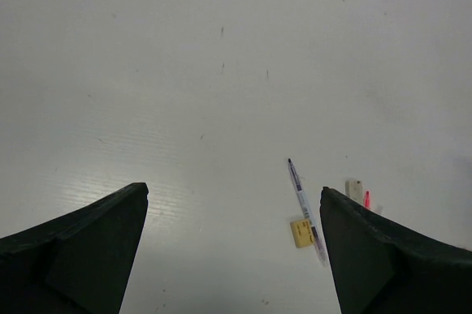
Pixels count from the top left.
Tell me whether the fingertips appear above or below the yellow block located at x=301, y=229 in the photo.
Above
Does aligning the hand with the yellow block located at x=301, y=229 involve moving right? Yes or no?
Yes
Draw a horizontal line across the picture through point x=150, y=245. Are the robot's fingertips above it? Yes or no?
Yes
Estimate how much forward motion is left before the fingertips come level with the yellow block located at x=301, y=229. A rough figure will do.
~10 centimetres
